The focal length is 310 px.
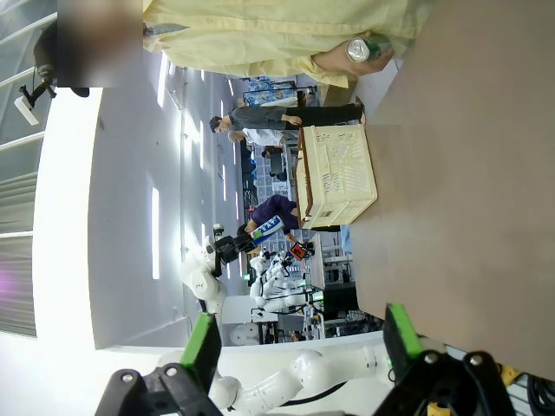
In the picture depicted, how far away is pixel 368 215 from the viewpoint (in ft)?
3.316

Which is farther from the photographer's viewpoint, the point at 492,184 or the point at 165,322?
the point at 165,322

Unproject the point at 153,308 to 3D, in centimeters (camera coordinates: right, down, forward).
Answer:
(-133.5, 99.4, 311.4)

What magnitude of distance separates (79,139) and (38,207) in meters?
0.668

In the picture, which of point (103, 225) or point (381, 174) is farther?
point (103, 225)

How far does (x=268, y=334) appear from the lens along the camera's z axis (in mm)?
5463

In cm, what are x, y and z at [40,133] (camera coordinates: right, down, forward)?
(-251.2, -87.2, 256.6)

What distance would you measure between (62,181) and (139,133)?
1.148 meters

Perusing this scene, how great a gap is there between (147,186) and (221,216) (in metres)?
2.859

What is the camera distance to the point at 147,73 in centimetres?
323.5

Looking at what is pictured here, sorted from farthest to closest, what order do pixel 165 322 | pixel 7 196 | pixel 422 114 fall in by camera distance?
pixel 165 322 → pixel 7 196 → pixel 422 114

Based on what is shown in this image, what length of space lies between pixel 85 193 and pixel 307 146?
6.572ft

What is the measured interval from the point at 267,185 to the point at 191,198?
5.767ft

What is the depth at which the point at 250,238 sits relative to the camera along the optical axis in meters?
1.145

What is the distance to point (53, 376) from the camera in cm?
183.7

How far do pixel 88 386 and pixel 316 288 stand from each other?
91.26 inches

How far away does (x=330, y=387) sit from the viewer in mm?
906

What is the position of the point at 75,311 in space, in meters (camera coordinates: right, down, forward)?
(-1.532, 0.725, 1.963)

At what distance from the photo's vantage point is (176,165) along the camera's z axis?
416.3cm

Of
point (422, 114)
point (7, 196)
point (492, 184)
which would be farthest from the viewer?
point (7, 196)

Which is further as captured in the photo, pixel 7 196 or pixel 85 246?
pixel 7 196

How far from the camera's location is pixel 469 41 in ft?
1.172

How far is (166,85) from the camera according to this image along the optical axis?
383.8 cm
